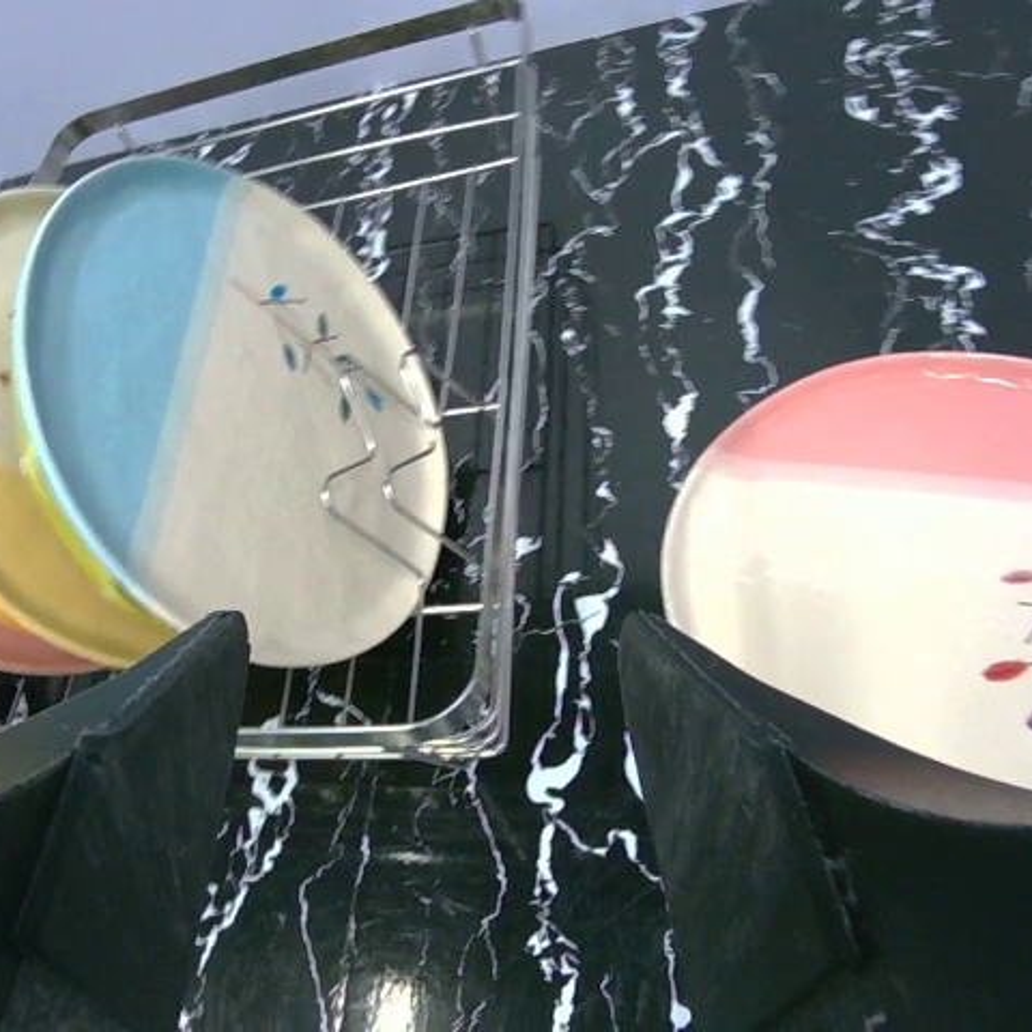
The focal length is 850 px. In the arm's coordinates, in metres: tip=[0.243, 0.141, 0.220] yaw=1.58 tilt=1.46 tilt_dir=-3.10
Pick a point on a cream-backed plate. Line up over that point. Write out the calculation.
Cream-backed plate: pixel (190, 424)
Going straight down, the gripper lands at: (623, 868)
Offset right in the image ≈ -0.117 m
Offset up in the image ≈ 0.133 m
Image right, in the arm's axes = (cos(yaw), sin(yaw)) = (cos(1.58), sin(1.58)) = (-0.009, 1.000)
Image up, in the arm's axes = (-sin(yaw), cos(yaw)) = (-1.000, -0.009)
Move = offset right × image right + offset up × image up = -0.117 × (-0.009, 1.000) + 0.133 × (-1.000, -0.009) = (-0.132, -0.118) m
New position = tip + move = (0.243, 0.141) + (-0.132, -0.118) = (0.111, 0.023) m
Length of the move = √((-0.132)² + (-0.118)²) = 0.177 m
Lined up already (within 0.02 m)? 0.177 ≥ 0.02, so no
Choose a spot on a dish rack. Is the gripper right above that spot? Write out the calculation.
Dish rack: pixel (424, 697)
Going straight down, the gripper lands at: (623, 868)
Offset right in the image ≈ -0.078 m
Offset up in the image ≈ 0.077 m
Image right, in the arm's axes = (cos(yaw), sin(yaw)) = (cos(1.58), sin(1.58)) = (-0.009, 1.000)
Image up, in the arm's axes = (-sin(yaw), cos(yaw)) = (-1.000, -0.009)
Move = offset right × image right + offset up × image up = -0.078 × (-0.009, 1.000) + 0.077 × (-1.000, -0.009) = (-0.076, -0.079) m
New position = tip + move = (0.243, 0.141) + (-0.076, -0.079) = (0.167, 0.062) m
Length of the move = √((-0.076)² + (-0.079)²) = 0.110 m
Lined up (within 0.02 m)? 0.110 ≥ 0.02, so no
